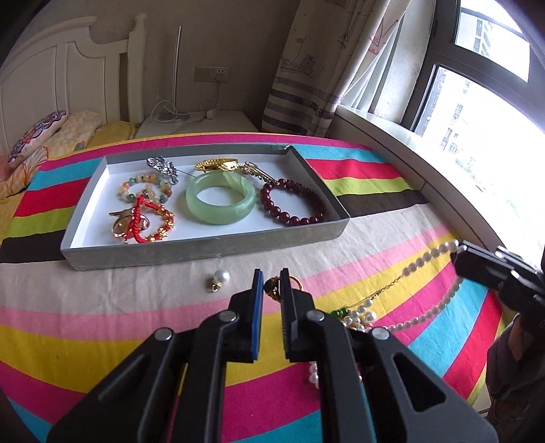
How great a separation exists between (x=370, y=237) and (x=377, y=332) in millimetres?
200

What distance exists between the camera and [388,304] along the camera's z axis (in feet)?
0.59

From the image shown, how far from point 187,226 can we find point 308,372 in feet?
0.56

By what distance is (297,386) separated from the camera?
11.8 cm

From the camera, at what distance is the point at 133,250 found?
0.14 meters

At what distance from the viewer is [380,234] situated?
255mm

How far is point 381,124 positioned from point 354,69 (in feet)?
0.63

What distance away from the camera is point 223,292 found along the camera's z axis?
0.16 meters

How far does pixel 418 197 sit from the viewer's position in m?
0.37

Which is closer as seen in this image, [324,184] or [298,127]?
[324,184]

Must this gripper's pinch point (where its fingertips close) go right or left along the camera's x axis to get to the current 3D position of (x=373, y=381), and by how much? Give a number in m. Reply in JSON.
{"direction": "right", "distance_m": 0.035}

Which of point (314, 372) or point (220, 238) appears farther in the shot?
point (220, 238)

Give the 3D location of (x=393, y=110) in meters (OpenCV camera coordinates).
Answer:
(0.523, -0.487, 0.696)

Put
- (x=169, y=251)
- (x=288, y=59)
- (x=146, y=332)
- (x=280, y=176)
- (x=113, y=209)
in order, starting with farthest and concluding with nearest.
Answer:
(x=288, y=59) > (x=280, y=176) > (x=113, y=209) > (x=169, y=251) > (x=146, y=332)

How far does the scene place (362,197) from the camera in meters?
0.31

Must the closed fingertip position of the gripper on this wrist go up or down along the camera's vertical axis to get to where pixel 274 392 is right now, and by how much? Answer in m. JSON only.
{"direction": "down", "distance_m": 0.082}

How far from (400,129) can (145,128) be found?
1.01 m

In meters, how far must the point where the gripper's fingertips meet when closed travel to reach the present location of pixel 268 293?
0.01

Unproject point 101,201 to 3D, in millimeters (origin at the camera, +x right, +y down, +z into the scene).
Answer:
(-209, -28, 195)

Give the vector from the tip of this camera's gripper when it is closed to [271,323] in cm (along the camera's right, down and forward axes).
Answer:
(0.0, 4.2, 2.1)

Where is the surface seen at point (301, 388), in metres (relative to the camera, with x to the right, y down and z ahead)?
(0.022, 0.119, 0.116)

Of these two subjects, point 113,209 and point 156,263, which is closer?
point 156,263

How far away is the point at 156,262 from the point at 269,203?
0.442ft

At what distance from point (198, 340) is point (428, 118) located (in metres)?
1.08

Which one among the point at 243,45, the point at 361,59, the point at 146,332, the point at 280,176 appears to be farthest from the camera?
the point at 243,45

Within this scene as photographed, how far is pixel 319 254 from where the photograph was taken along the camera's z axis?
0.692ft

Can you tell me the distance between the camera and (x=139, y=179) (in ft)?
0.75
